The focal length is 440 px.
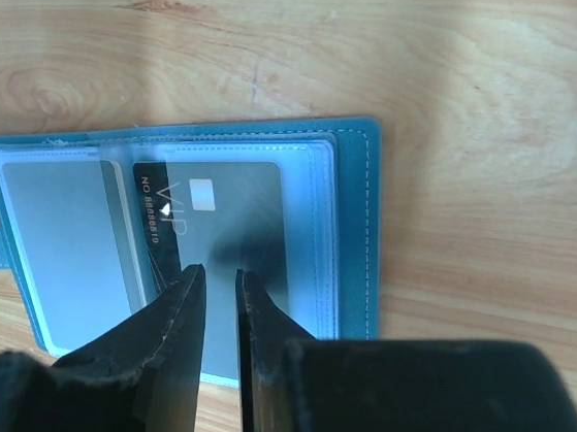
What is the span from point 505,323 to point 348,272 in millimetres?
49

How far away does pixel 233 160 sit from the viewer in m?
0.14

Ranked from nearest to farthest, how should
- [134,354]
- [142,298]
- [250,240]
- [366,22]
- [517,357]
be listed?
[517,357], [134,354], [366,22], [250,240], [142,298]

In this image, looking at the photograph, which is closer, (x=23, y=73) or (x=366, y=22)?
(x=366, y=22)

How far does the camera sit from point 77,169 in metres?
0.15

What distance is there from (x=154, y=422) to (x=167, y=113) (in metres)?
0.11

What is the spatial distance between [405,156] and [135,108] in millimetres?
91

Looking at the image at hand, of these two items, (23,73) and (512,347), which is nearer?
(512,347)

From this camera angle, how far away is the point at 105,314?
6.85 inches

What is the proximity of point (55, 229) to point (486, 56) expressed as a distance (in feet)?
0.52

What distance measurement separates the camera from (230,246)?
0.15 m

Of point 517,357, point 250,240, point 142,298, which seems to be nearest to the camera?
point 517,357

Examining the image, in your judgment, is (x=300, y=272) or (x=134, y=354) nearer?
(x=134, y=354)

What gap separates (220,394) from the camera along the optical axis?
18.5 centimetres

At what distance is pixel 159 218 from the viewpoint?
0.497 ft

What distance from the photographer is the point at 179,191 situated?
0.15m

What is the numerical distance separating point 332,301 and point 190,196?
0.192 feet

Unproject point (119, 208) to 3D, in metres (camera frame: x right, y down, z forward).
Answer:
(-0.061, -0.003, 0.155)

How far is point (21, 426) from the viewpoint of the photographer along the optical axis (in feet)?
0.11

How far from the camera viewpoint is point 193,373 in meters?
0.12

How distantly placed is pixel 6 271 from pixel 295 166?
0.514ft

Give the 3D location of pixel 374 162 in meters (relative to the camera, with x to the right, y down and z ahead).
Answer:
(0.024, -0.016, 0.133)

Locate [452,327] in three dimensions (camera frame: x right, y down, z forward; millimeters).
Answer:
(51, 35, 146)
